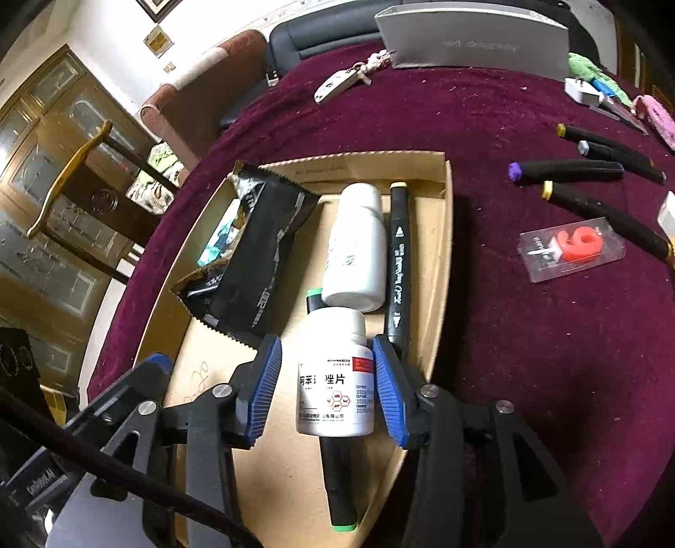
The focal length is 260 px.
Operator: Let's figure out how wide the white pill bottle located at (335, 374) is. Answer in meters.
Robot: 0.033
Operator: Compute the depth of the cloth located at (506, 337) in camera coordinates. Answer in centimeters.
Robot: 11.3
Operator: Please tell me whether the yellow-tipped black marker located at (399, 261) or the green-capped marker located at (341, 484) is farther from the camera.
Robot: yellow-tipped black marker
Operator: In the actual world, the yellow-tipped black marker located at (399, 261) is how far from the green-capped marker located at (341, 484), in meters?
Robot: 0.122
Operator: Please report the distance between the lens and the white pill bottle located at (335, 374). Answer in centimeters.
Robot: 9.9
